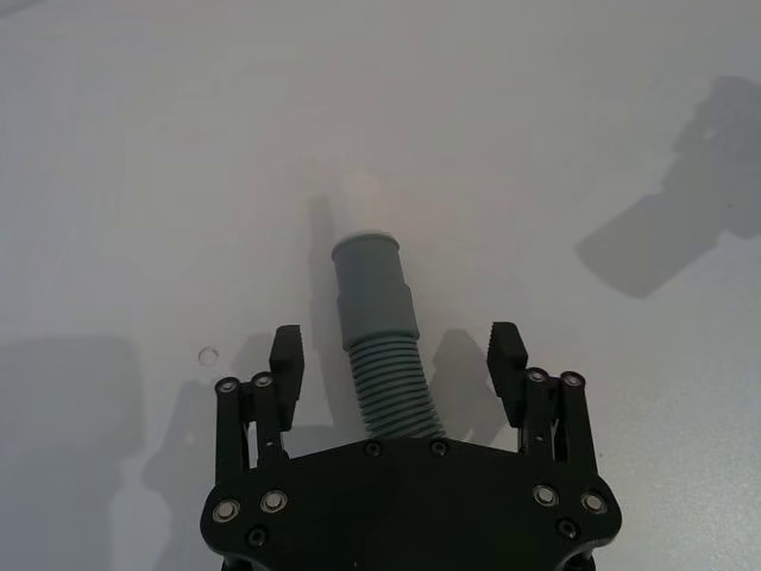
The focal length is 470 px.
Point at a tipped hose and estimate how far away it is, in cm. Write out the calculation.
Pixel: (387, 382)
Opposite edges: (344, 348), (418, 331)
Size in pixels = √((418 - 344)² + (348 - 331)²) = 76 px
Physical size ≈ 2.6 cm
Distance = focal length × physical size / size in pixels = 470 × 2.6 / 76 = 16.1 cm
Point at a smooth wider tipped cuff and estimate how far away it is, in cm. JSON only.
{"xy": [371, 280], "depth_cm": 16.1}
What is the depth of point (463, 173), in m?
0.202
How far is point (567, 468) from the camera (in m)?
0.112
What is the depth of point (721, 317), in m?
0.172
